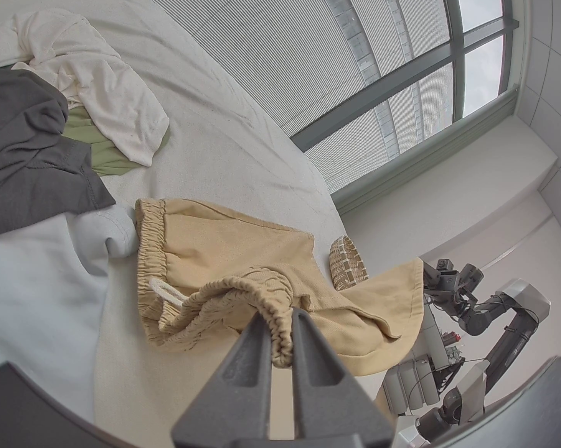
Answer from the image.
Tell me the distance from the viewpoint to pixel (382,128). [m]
1.440 m
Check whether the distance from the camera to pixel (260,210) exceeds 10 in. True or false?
True
